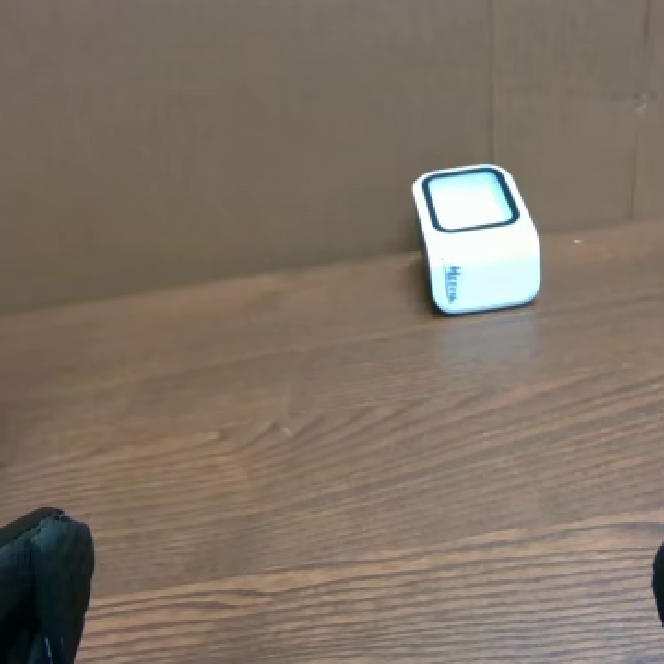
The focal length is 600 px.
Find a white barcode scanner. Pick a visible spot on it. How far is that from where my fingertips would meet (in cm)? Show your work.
Where the fingertips would meet: at (362, 545), depth: about 9.5 cm
White barcode scanner: at (482, 248), depth: about 47.0 cm
Ahead = object depth - fingertip depth = 47.0 - 9.5 = 37.5 cm
Right of the fingertips: about 9.0 cm
Down from the fingertips: about -10.1 cm
Distance = sqrt(ahead^2 + right^2 + down^2) = sqrt(37.5^2 + 9.0^2 + (-10.1)^2) = 39.9 cm
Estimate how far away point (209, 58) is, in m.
0.535
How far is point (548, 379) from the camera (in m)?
0.399
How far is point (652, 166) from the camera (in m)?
0.604
